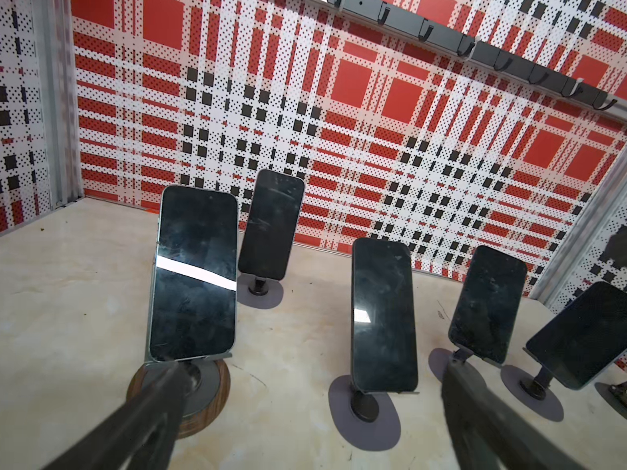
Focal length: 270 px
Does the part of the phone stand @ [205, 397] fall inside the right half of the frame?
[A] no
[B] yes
[A]

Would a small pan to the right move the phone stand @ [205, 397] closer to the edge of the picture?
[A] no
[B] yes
[B]

